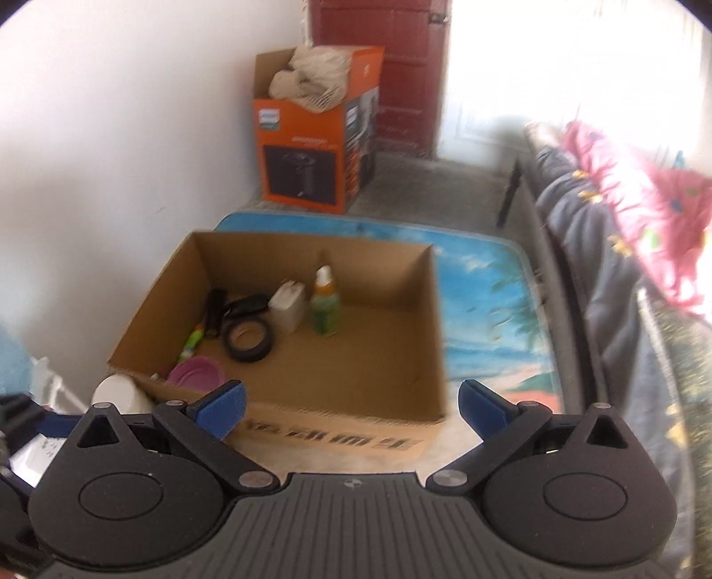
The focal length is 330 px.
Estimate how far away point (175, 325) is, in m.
0.357
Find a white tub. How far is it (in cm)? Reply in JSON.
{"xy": [117, 394], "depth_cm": 22.9}
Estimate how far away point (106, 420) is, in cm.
6.7
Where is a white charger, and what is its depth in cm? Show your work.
Pixel: (288, 307)
Opposite edges: (279, 332), (294, 281)
Apparent size = sqrt((294 - 279)**2 + (332 - 281)**2) = 53 px
True size ~ 6.7 cm
Distance = focal length * true size / apparent size = 330 * 6.7 / 53 = 41.7 cm
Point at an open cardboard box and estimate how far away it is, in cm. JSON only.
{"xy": [436, 356], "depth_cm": 27.3}
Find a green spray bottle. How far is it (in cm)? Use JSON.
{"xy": [326, 307], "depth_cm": 37.4}
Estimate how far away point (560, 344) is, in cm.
62.4
